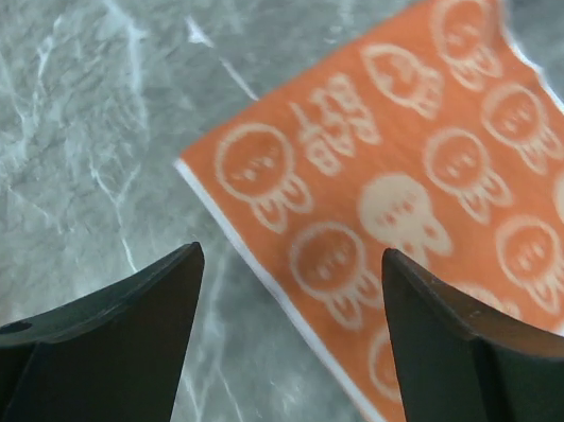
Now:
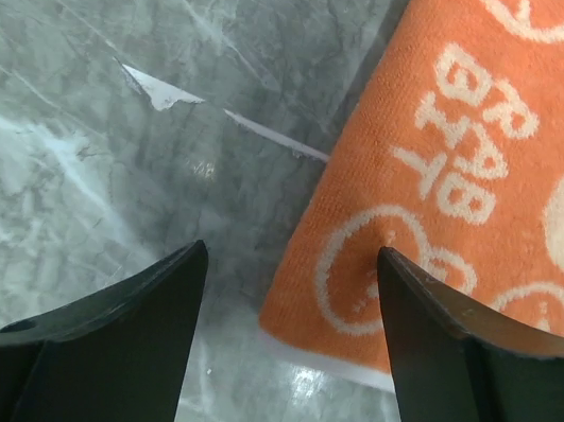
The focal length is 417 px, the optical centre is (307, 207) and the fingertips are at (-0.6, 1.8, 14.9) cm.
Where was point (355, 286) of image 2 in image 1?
[240, 162]
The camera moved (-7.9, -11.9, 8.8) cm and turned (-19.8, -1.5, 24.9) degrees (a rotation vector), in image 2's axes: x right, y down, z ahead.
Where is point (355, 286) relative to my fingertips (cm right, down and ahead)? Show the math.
In image 1: (240, 162)
Lens distortion: small
Corrected for the turn = (240, 162) rotated by (19.8, 1.5, -24.9) degrees = (199, 44)
Parallax in y = 44 - 286 = -242 px
Pixels from centre = 44 - 207 = -163 px
Depth = (focal length * move down - pixels from centre * move ahead) / parallax = (417 * (-11.9) - (-163) * 8.8) / (-242) = (-4962.3 - (-1434.4)) / (-242) = -3527.9 / (-242) = 14.6 cm
Right of the camera = (x - centre x) * depth / focal length = (355 - 307) * 14.6 / 417 = 1.7 cm
Down from the camera = (y - centre y) * depth / focal length = (286 - 207) * 14.6 / 417 = 2.8 cm
Offset = (right, down, depth) - fingertips = (1.7, 2.8, 14.6) - (-0.6, 1.8, 14.9) = (2.3, 1.0, -0.3) cm
Is that point where the fingertips would close? maybe
